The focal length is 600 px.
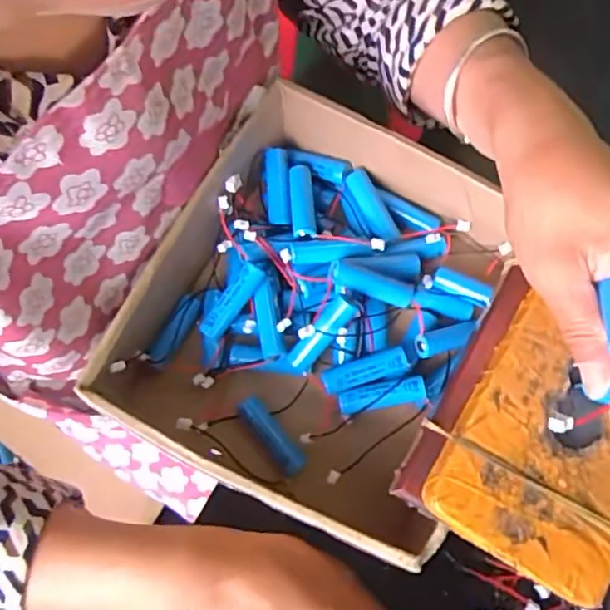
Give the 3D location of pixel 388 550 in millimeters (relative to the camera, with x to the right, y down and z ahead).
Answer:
(38, 111, 273)

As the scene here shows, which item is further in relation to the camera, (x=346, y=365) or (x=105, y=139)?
(x=346, y=365)

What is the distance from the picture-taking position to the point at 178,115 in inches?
10.66

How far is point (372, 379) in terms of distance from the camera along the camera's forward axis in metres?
0.34

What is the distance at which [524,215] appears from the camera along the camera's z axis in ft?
0.80

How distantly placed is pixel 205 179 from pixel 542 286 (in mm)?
185

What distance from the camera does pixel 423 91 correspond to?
0.35 meters

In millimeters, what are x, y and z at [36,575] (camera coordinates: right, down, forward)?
(-125, 125, 279)

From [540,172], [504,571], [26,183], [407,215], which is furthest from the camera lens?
[407,215]

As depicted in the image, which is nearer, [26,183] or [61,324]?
[26,183]

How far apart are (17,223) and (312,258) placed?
0.549 ft

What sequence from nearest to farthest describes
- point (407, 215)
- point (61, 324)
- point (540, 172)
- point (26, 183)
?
1. point (26, 183)
2. point (540, 172)
3. point (61, 324)
4. point (407, 215)

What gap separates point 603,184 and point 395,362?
0.15 meters

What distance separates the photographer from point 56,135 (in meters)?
0.21

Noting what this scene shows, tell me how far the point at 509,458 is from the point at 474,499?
23 mm

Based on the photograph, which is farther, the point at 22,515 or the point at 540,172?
the point at 22,515

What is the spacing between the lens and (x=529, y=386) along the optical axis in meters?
0.26

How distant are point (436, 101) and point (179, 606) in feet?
0.96

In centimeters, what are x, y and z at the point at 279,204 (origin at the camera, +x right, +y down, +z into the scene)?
(-1.6, -6.2, 37.0)

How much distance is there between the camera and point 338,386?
33.7 cm

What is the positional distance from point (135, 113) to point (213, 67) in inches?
2.69

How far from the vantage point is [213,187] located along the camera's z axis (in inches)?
13.39

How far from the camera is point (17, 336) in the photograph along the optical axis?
25.9 cm
